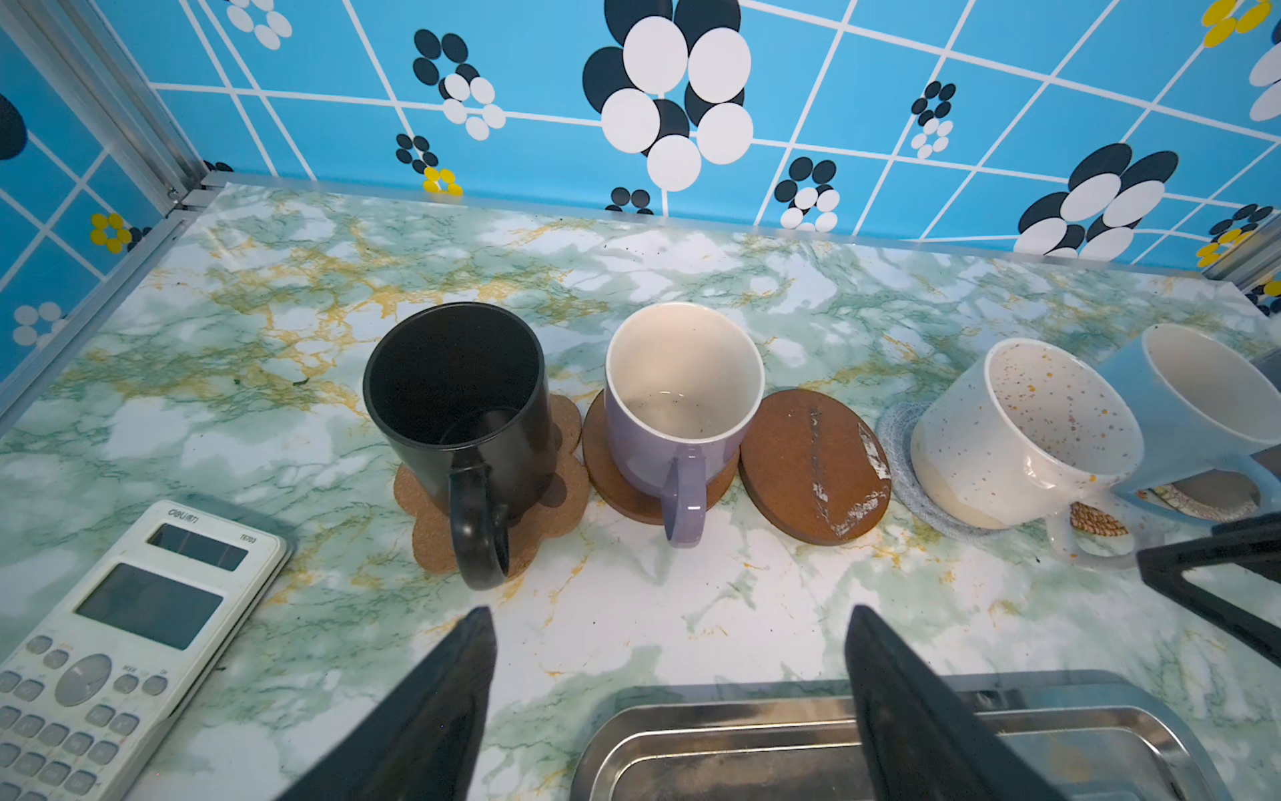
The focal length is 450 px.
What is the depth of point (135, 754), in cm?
19.5
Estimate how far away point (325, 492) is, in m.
0.27
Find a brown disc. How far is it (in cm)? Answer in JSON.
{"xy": [816, 465], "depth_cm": 31.7}
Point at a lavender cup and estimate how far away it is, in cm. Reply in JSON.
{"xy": [682, 360], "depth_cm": 29.2}
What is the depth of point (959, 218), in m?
0.52
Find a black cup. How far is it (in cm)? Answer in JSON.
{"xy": [456, 371], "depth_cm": 25.9}
